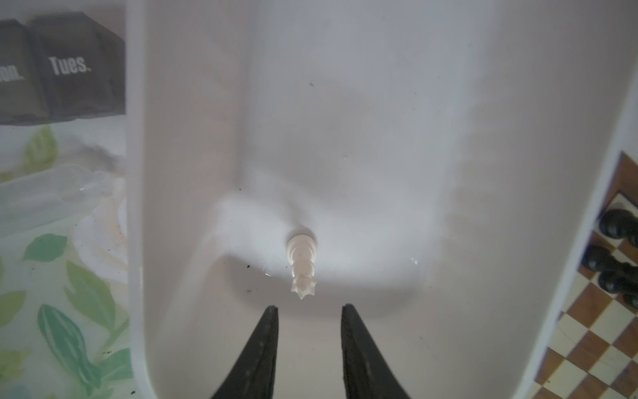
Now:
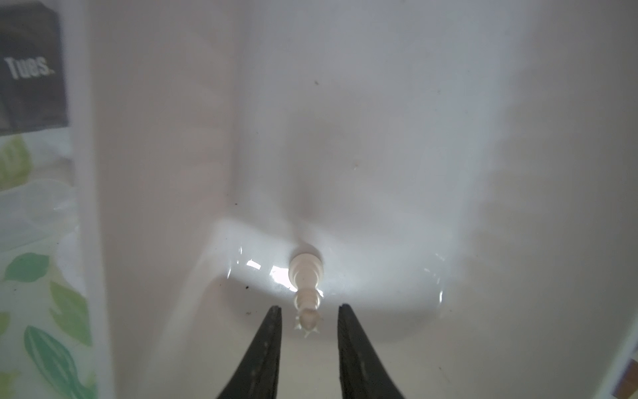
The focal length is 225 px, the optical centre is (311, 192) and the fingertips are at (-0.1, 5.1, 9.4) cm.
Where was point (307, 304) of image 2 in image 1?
[303, 272]
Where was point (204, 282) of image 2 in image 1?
[209, 260]
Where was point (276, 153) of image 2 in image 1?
[275, 143]
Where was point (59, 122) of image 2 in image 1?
[93, 113]
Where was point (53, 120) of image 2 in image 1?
[87, 110]
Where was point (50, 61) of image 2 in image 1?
[87, 60]
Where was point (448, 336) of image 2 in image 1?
[428, 309]
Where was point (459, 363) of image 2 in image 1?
[437, 331]
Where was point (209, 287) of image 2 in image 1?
[213, 265]
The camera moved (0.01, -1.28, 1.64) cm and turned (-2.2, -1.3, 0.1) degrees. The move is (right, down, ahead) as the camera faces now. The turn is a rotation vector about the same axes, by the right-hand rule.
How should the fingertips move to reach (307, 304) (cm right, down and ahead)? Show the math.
In image 1: (303, 272)
Lens distortion: small
With the camera's turn undone = (303, 272) rotated by (2.2, 1.3, -0.1) degrees = (308, 262)
Shift in y = 262 − 304 = -42 px
Pixels from centre = 262 − 192 = 70 px
Depth = (focal length × move down − pixels from centre × move ahead) ÷ shift = (225 × (-1.28) − 70 × 1.64) ÷ (-42) = (-288 − 114.8) ÷ (-42) = -402.8 ÷ (-42) = 9.6 cm
Right of the camera ≈ -0.2 cm
Down from the camera ≈ 4.5 cm
From the fingertips = (right, down, depth) − fingertips = (-0.2, 4.5, 9.6) − (-0.1, 5.1, 9.4) = (-0.1, -0.6, 0.2) cm
Is that point where the fingertips would close? yes
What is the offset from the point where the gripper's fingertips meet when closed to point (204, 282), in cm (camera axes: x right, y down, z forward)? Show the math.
In image 1: (209, 260)
Lens distortion: small
With the camera's turn undone = (209, 260) rotated by (2.2, 1.3, -0.1) degrees = (216, 250)
Shift in y = 250 − 282 = -32 px
Pixels from centre = 250 − 192 = 58 px
Depth = (focal length × move down − pixels from centre × move ahead) ÷ shift = (225 × (-1.28) − 58 × 1.64) ÷ (-32) = (-288 − 95.12) ÷ (-32) = -383.12 ÷ (-32) = 12.0 cm
Right of the camera ≈ -5.7 cm
Down from the camera ≈ 4.5 cm
From the fingertips = (right, down, depth) − fingertips = (-5.7, 4.5, 12.0) − (-0.1, 5.1, 9.4) = (-5.6, -0.6, 2.6) cm
Is that point where the fingertips would close? no
